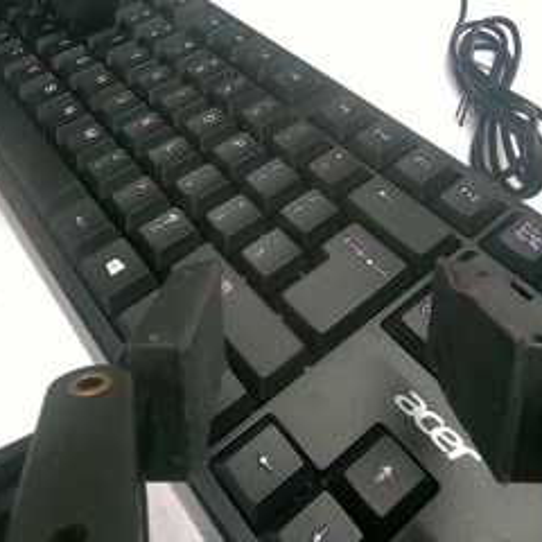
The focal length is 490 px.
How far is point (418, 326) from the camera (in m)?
0.128
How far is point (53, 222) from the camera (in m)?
0.158
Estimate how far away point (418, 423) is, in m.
0.117
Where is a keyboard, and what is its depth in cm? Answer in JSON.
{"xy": [177, 150], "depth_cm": 17.1}
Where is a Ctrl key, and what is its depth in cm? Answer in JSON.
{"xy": [263, 470], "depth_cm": 11.0}
